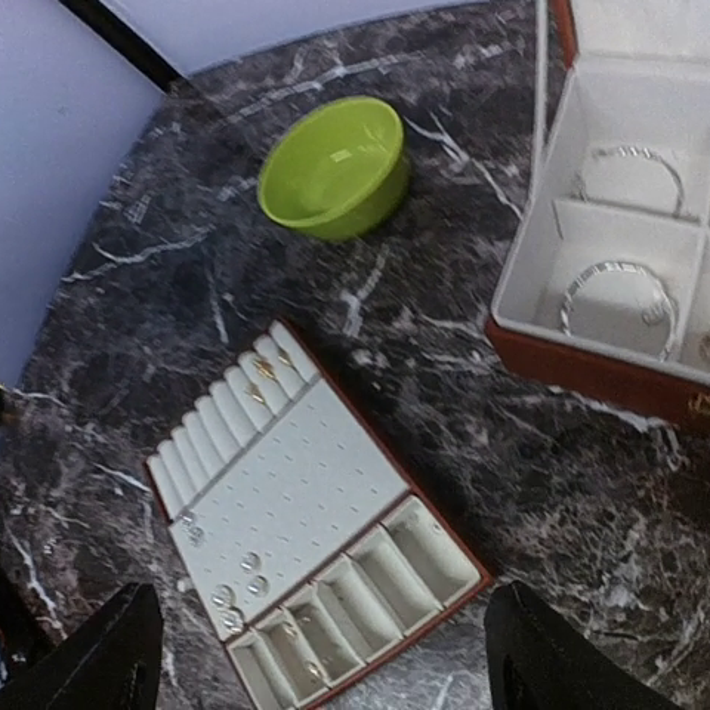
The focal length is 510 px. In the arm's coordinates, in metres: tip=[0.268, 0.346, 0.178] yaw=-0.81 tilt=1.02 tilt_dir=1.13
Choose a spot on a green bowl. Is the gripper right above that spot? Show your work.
Green bowl: at (333, 176)
Where the gripper would land: (498, 593)
Offset right in the picture ≈ -0.077 m
Offset up in the picture ≈ 0.300 m
Picture right, in the arm's axes = (cos(yaw), sin(yaw)) = (cos(-0.81), sin(-0.81)) = (0.689, -0.724)
Picture up, in the arm's axes = (-sin(yaw), cos(yaw)) = (0.724, 0.689)
Move = offset right × picture right + offset up × picture up = -0.077 × (0.689, -0.724) + 0.300 × (0.724, 0.689) = (0.164, 0.262) m
New position = tip + move = (0.268, 0.346) + (0.164, 0.262) = (0.432, 0.608) m
Length of the move = √(0.164² + 0.262²) = 0.309 m
Lined up (within 0.02 m)? 0.309 ≥ 0.02, so no
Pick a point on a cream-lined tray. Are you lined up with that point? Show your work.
Cream-lined tray: at (321, 558)
Where the gripper would land: (498, 593)
Offset right in the picture ≈ -0.088 m
Offset up in the picture ≈ 0.024 m
Picture right, in the arm's axes = (cos(yaw), sin(yaw)) = (cos(-0.81), sin(-0.81)) = (0.689, -0.724)
Picture up, in the arm's axes = (-sin(yaw), cos(yaw)) = (0.724, 0.689)
Move = offset right × picture right + offset up × picture up = -0.088 × (0.689, -0.724) + 0.024 × (0.724, 0.689) = (-0.043, 0.080) m
New position = tip + move = (0.268, 0.346) + (-0.043, 0.080) = (0.225, 0.426) m
Length of the move = √((-0.043)² + 0.080²) = 0.091 m
Lined up (within 0.02 m)? 0.091 ≥ 0.02, so no
